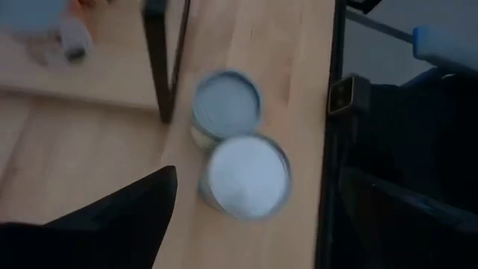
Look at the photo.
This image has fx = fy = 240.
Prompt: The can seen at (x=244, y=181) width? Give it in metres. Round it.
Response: 0.07

